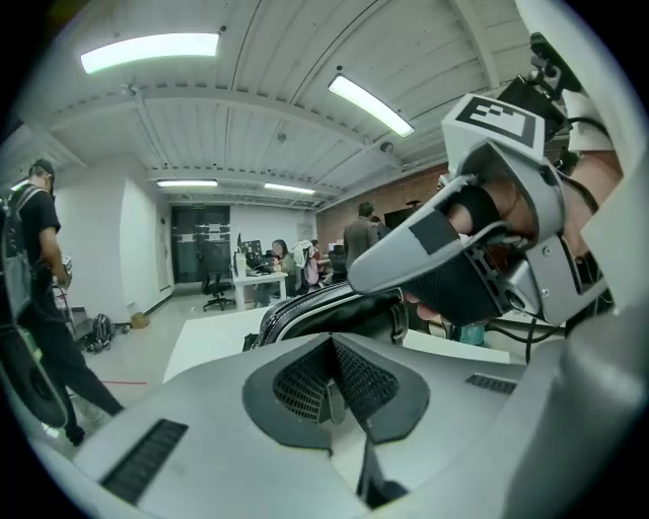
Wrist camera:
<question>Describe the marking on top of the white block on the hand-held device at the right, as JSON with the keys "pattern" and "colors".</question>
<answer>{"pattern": "blocky square marker", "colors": ["black", "white"]}</answer>
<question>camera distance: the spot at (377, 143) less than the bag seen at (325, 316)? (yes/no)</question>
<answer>no</answer>
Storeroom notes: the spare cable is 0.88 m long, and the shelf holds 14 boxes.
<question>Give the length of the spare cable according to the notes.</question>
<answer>The spare cable is 0.88 m long.</answer>
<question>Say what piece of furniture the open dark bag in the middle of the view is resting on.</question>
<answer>A white table</answer>
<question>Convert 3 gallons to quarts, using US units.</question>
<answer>3 US gallons is 12 quarts.</answer>
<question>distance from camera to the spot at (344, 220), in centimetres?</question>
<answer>about 442 centimetres</answer>
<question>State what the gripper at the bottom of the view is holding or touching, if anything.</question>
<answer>The gripper doesn't appear to be holding anything.</answer>
